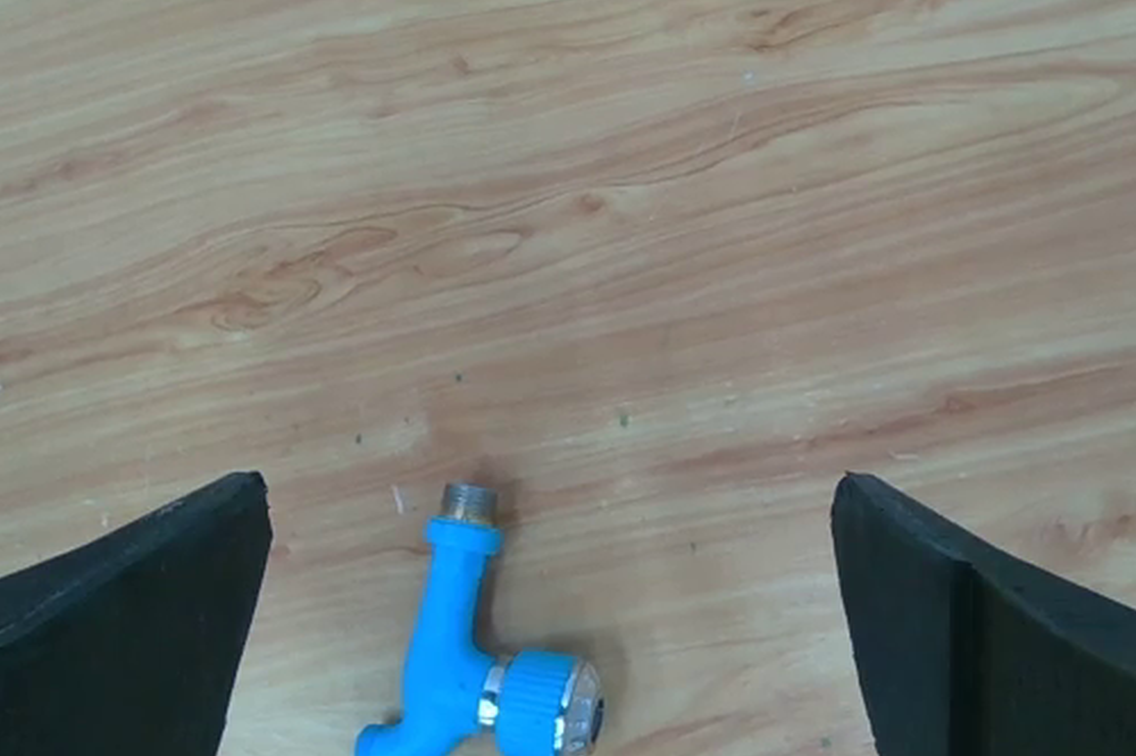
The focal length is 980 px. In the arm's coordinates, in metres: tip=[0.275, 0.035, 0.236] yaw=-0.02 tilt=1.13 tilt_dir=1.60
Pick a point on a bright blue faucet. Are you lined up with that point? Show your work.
Bright blue faucet: at (532, 695)
Going straight down, the gripper lands at: (635, 577)
Offset right in the picture: about -0.032 m
Offset up in the picture: about -0.040 m
Picture right, in the arm's axes = (cos(yaw), sin(yaw)) = (cos(-0.02), sin(-0.02)) = (1.000, -0.020)
Picture up, in the arm's axes = (-sin(yaw), cos(yaw)) = (0.020, 1.000)
Move = offset right * picture right + offset up * picture up = -0.032 * (1.000, -0.020) + (-0.040) * (0.020, 1.000) = (-0.033, -0.039) m
Target = tip + move = (0.275, 0.035) + (-0.033, -0.039) = (0.242, -0.004) m
Length of the move = sqrt((-0.033)^2 + (-0.039)^2) = 0.051 m
Lined up (within 0.02 m)? 0.051 >= 0.02, so no
